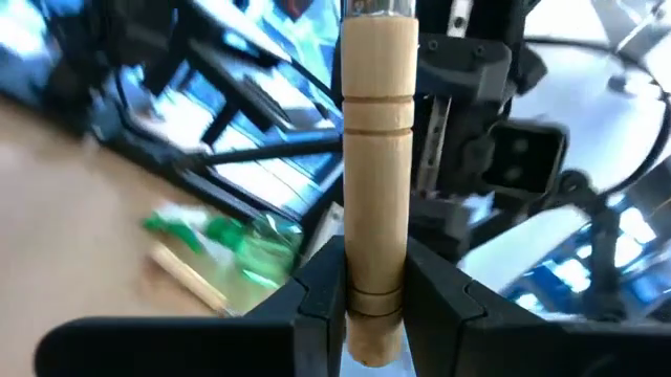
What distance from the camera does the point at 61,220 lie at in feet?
1.025

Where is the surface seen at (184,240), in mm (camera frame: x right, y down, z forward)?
(-175, 55, 384)

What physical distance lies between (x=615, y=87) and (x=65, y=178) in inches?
139.44

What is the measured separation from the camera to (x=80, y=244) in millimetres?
308

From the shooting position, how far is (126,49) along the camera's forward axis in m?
0.379

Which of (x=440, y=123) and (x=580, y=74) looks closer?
(x=440, y=123)

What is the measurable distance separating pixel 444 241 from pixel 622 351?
0.182 m

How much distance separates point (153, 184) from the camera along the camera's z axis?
445mm

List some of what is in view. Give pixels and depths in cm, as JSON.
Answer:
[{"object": "green spray bottle", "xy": [226, 240], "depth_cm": 42.0}]

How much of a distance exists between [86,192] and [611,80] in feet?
11.578

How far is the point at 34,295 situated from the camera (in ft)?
0.822

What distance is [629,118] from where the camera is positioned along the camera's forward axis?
2.728 metres

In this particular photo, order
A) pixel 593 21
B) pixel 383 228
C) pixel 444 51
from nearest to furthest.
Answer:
pixel 383 228 < pixel 444 51 < pixel 593 21

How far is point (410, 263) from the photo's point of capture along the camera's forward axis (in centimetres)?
8.6

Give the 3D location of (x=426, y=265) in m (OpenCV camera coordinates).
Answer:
(0.021, 0.018, 0.082)

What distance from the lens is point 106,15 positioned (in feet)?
1.174

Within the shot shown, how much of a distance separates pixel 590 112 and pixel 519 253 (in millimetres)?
1345

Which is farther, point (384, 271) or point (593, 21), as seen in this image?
point (593, 21)
